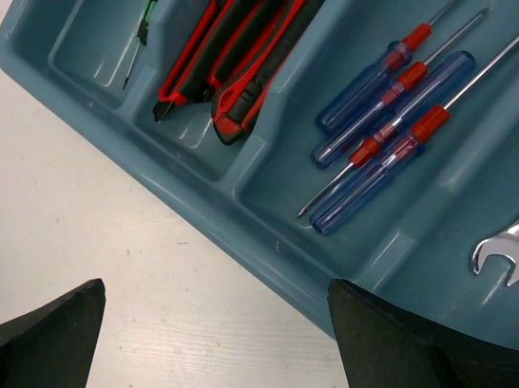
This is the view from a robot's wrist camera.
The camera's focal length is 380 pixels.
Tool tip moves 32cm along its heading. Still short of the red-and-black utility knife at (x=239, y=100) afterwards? no
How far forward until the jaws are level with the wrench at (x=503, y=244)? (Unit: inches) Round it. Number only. 3
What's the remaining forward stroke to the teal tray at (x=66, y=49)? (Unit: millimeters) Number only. 294
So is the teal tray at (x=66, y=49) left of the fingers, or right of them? left
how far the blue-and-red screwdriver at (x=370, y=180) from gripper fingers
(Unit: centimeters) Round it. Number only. 18
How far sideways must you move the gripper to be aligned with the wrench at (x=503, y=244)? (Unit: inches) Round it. 8 right
